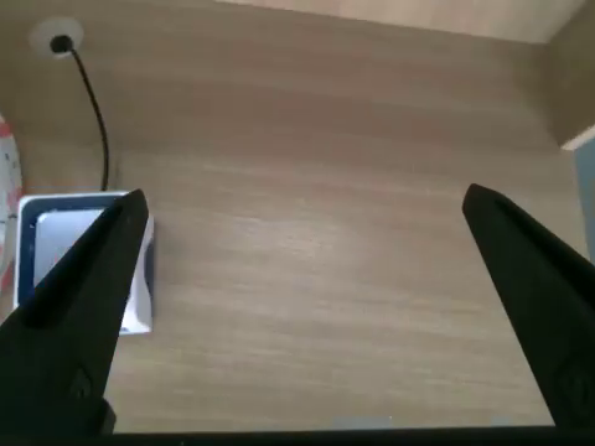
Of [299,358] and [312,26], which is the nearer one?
[299,358]

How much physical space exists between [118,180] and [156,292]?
4.62 inches

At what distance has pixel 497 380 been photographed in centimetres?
35.9

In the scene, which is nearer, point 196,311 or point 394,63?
point 196,311

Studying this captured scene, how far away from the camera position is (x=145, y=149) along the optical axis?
39.2cm

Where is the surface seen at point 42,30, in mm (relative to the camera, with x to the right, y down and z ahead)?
(-284, -215, 430)

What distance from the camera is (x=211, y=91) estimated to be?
1.397 feet

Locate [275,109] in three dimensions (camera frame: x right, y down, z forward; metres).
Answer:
(-0.024, -0.120, 0.428)

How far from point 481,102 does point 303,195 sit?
9.22 inches

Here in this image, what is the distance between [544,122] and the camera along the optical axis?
454 millimetres

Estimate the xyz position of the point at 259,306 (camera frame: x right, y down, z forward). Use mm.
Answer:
(-34, 73, 354)

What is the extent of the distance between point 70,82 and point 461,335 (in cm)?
45.9

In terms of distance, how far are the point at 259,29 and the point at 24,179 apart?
0.971 feet

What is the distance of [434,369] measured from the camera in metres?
0.35

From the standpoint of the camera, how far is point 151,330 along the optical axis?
33.4cm

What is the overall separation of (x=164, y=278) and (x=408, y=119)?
30.1 cm

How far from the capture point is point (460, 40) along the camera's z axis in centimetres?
47.4

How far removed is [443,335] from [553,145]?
0.25 meters

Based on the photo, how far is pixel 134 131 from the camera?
39.7cm

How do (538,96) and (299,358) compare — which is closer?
(299,358)

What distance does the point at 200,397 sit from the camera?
0.32 m
